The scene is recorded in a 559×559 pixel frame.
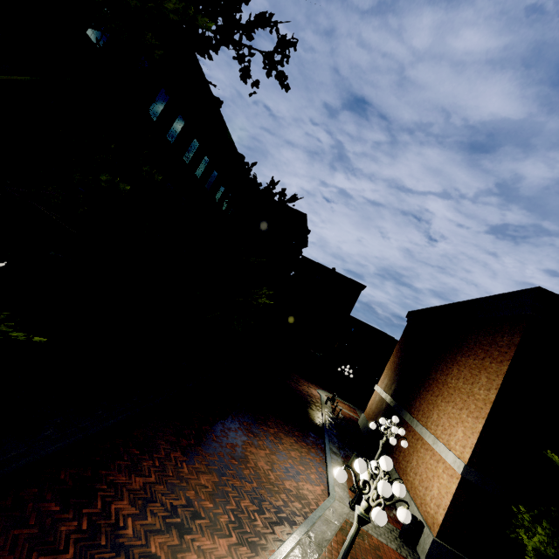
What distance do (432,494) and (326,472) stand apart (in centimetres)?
414

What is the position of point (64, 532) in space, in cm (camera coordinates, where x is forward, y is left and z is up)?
(504, 388, -456)

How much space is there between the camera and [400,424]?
16172 millimetres

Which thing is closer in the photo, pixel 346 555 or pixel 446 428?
pixel 346 555

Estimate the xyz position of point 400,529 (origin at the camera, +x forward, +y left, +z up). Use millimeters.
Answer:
(10711, -4636, -9590)

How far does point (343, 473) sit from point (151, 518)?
4.41m

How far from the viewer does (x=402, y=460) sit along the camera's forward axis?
14.0m

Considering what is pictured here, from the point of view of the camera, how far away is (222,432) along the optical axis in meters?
11.1

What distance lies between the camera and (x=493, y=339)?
11758mm

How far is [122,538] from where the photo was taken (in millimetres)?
5445

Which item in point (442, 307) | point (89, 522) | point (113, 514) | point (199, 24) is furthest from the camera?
point (442, 307)

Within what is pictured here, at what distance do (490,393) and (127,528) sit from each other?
11.9 metres

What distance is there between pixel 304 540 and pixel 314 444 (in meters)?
7.40

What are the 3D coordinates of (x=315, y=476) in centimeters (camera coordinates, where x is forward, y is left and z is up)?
(1156, -150, -815)

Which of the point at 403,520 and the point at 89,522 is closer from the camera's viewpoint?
the point at 403,520

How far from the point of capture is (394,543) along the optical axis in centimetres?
959

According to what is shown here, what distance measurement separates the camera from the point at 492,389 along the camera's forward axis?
10.4 metres

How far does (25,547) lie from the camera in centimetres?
456

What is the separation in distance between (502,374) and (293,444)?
9.29 meters

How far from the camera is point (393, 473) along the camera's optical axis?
14.0m

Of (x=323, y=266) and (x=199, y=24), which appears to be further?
(x=323, y=266)

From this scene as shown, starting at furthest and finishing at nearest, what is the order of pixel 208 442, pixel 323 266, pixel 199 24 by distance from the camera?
1. pixel 323 266
2. pixel 208 442
3. pixel 199 24

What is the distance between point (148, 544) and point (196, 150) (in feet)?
55.6
